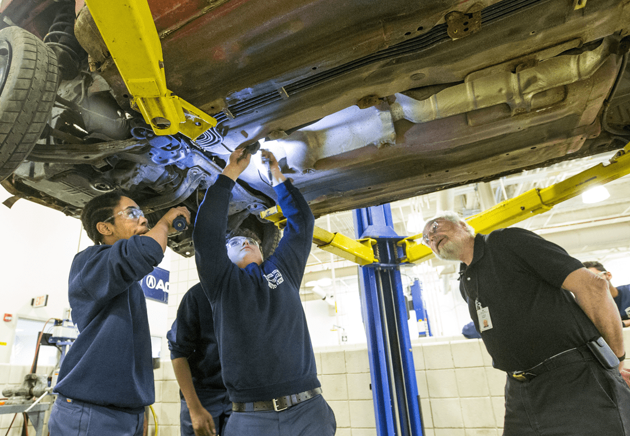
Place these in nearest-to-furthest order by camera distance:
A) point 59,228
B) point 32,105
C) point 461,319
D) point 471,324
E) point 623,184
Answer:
point 32,105 → point 471,324 → point 59,228 → point 623,184 → point 461,319

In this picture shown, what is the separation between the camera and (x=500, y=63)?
5.00 feet

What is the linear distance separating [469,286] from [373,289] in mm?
1269

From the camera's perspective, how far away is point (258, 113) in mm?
1617

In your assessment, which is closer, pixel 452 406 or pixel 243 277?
pixel 243 277

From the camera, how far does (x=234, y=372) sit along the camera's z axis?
4.95 ft

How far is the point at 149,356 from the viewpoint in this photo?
5.42 feet

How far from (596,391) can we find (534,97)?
1.25 meters

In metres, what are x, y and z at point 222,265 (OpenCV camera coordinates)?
(-0.39, 0.20, 1.58)

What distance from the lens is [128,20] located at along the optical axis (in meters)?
1.07

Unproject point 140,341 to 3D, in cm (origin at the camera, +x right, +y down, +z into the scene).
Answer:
(-75, 53, 162)

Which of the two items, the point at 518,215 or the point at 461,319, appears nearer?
the point at 518,215

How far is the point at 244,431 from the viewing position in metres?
1.43

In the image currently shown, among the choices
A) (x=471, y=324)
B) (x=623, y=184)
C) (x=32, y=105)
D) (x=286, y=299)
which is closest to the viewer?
(x=32, y=105)

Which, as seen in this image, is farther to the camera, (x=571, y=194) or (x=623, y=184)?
(x=623, y=184)

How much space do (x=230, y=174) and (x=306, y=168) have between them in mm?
536

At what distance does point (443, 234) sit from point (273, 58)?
55.2 inches

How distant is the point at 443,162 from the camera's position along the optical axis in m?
2.27

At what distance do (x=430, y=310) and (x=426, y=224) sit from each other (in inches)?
375

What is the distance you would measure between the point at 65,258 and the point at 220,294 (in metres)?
5.99

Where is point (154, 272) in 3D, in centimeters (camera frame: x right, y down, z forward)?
(-237, 81, 560)

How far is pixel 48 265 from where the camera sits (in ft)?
19.6

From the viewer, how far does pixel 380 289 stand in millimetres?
3291
